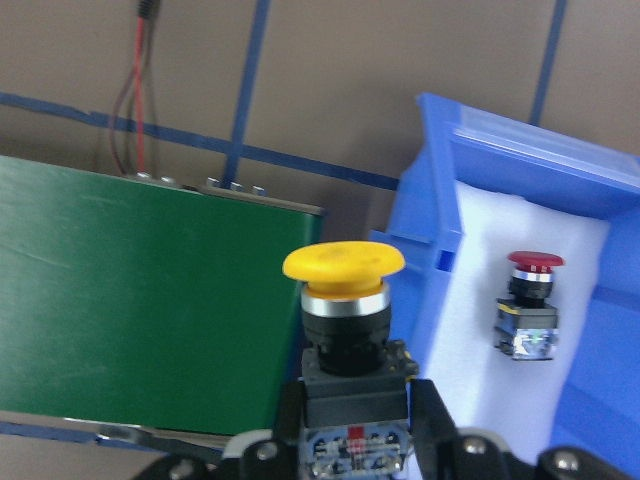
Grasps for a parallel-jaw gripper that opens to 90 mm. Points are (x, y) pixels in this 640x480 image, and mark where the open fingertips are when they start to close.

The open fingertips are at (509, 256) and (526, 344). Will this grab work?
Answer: No

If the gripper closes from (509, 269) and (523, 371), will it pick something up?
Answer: No

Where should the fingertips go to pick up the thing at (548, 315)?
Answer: [[481, 302], [552, 303]]

